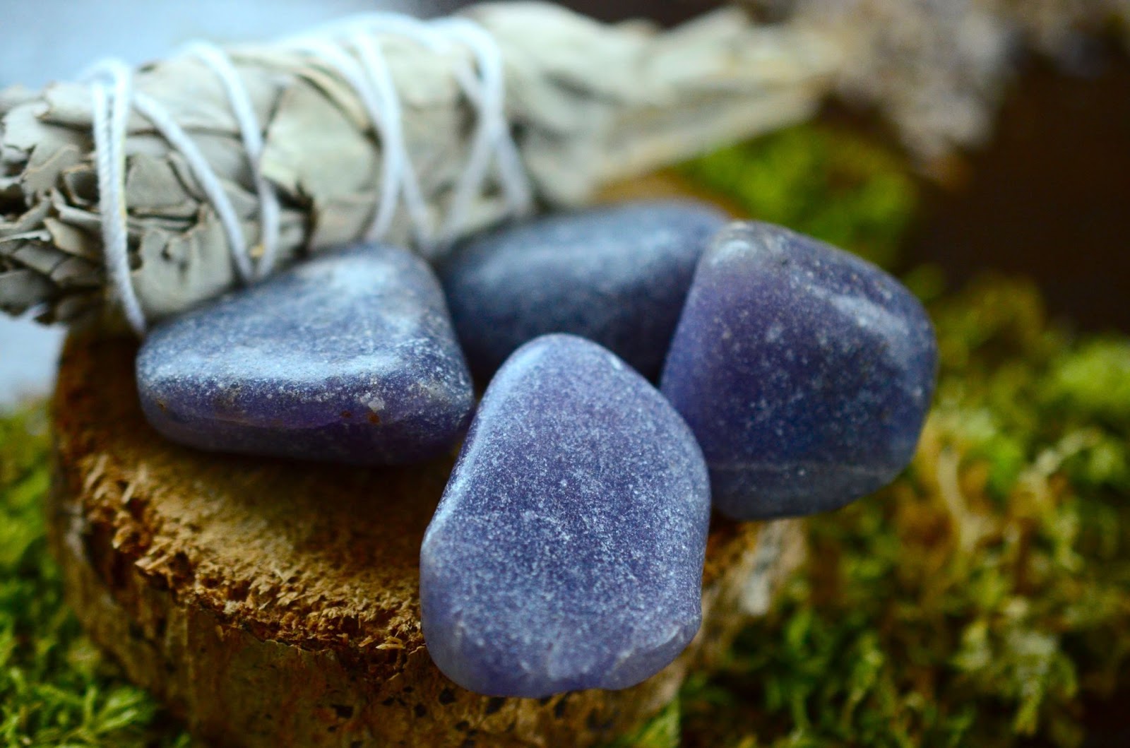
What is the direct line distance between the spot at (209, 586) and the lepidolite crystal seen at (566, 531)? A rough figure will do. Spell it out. three centimetres
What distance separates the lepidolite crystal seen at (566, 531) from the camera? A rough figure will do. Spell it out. eleven centimetres
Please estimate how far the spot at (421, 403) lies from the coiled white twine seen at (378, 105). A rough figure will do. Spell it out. four centimetres
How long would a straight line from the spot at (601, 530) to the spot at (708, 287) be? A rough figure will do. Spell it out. three centimetres
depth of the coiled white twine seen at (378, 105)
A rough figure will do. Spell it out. thirteen centimetres
